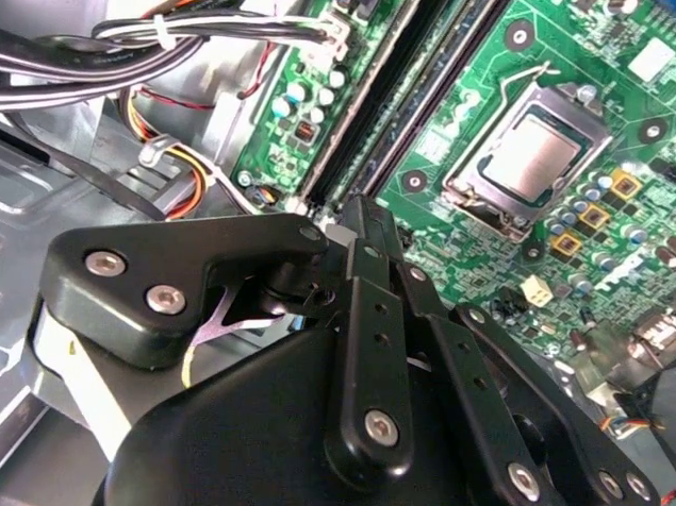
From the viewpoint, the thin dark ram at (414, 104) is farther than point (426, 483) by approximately 0.12 m.
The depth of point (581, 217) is 0.20 m.
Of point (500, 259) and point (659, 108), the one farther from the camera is point (500, 259).
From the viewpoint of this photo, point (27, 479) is 0.17 m away.
